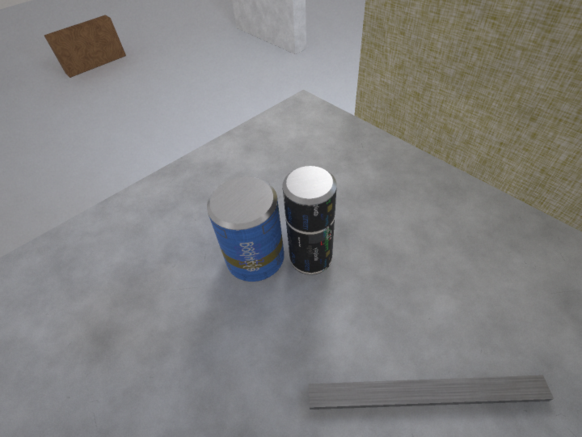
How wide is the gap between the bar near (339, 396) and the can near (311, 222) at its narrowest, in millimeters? 124
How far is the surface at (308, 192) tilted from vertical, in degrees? 90
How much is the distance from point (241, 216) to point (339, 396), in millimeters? 196
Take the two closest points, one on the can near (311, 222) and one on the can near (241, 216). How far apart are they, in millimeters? 7
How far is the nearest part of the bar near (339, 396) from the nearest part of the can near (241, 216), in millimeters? 129
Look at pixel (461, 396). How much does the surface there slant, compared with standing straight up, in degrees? 90
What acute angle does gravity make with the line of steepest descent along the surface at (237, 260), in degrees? 0
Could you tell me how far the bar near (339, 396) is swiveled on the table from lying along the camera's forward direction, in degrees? 87
